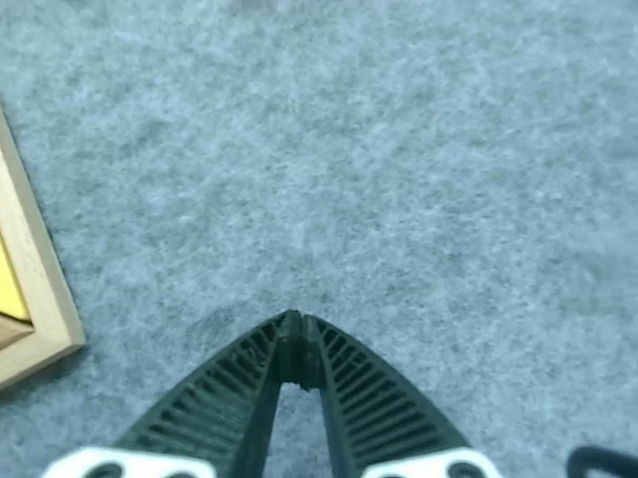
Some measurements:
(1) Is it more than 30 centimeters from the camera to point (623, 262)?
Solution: no
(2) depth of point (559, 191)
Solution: About 13.7 centimeters.
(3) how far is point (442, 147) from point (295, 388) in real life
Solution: They're about 8.8 centimeters apart.
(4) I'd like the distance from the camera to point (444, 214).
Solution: 14.0 centimeters or so.
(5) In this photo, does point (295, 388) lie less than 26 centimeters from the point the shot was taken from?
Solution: yes
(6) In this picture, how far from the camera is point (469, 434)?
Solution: Its depth is about 12.8 centimeters.
